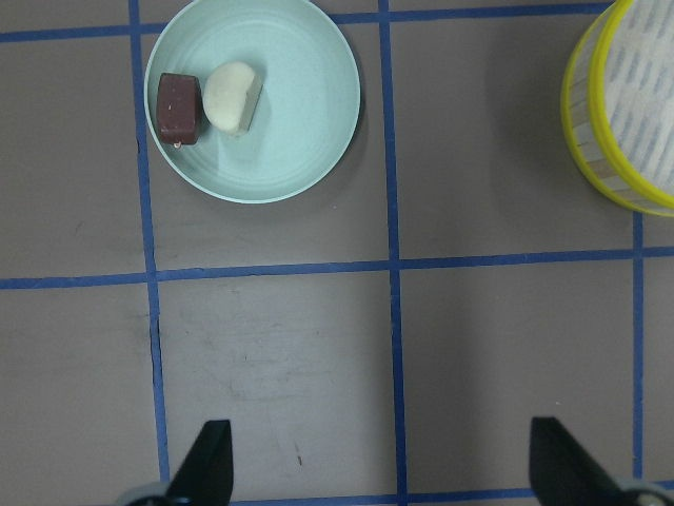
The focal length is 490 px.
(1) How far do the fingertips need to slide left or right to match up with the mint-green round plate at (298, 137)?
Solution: 53mm to the left
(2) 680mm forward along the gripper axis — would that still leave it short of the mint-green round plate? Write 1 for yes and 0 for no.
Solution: 0
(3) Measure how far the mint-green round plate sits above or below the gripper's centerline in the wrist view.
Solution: 137mm up
